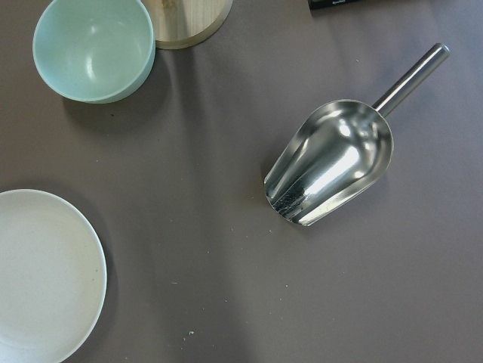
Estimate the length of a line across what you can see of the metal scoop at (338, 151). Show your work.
Real span ~ 24.0 cm
Edges: (278, 212), (444, 46)
Span in pixels = sqrt((444 - 278)**2 + (212 - 46)**2) = 235 px
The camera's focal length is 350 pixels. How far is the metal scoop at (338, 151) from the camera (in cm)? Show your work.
Depth = focal length * real span / span in pixels = 350 * 24.0 / 235 = 35.7 cm
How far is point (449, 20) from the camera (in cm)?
41.1
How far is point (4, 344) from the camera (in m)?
0.394
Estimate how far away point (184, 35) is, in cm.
41.9
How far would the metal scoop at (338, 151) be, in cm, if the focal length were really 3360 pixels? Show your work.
Depth = focal length * real span / span in pixels = 3360 * 24.0 / 235 = 343.1 cm
